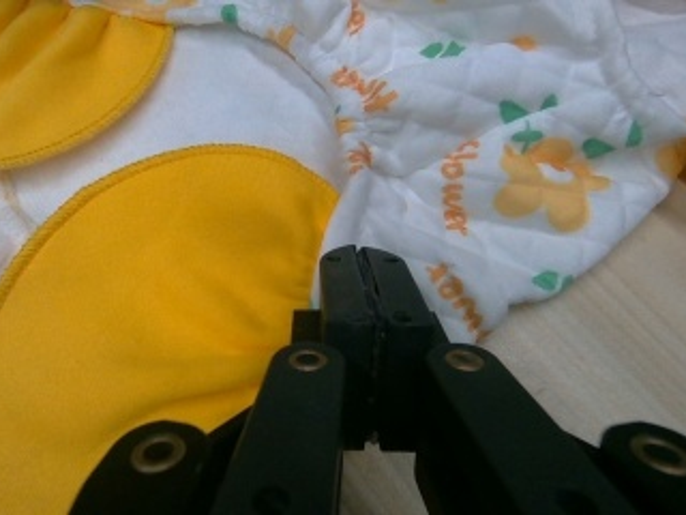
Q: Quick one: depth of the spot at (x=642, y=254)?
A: 127 mm
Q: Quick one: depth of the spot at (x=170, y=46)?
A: 140 mm
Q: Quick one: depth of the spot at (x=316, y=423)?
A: 58 mm
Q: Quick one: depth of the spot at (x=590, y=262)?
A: 108 mm
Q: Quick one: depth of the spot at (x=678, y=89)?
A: 139 mm
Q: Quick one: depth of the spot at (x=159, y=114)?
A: 128 mm
